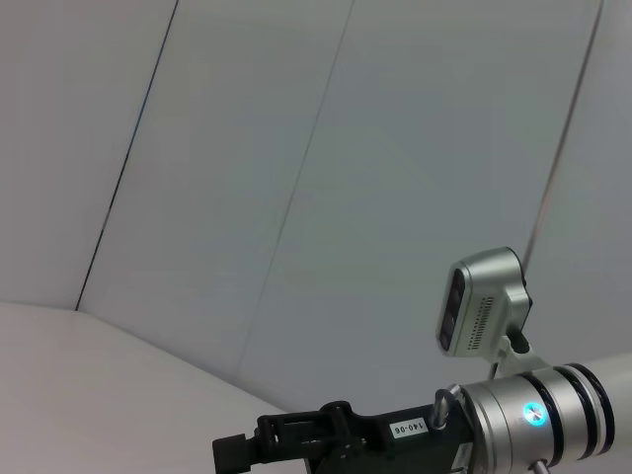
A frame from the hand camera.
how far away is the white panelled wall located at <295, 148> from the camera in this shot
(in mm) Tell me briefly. The white panelled wall located at <295, 148> lies at roughly 1020 millimeters from the camera.
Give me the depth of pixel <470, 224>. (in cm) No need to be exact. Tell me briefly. The distance between the lens and pixel <470, 224> is 84 centimeters.
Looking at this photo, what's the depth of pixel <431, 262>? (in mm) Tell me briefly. From the viewpoint of this photo, pixel <431, 262> is 860 millimeters away.
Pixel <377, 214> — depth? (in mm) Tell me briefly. The distance between the lens and pixel <377, 214> is 919 millimeters.
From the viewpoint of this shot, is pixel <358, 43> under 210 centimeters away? Yep
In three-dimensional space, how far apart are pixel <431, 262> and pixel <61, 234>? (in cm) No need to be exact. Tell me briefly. As the crow flies, pixel <431, 262> to pixel <61, 234> is 68 centimeters.
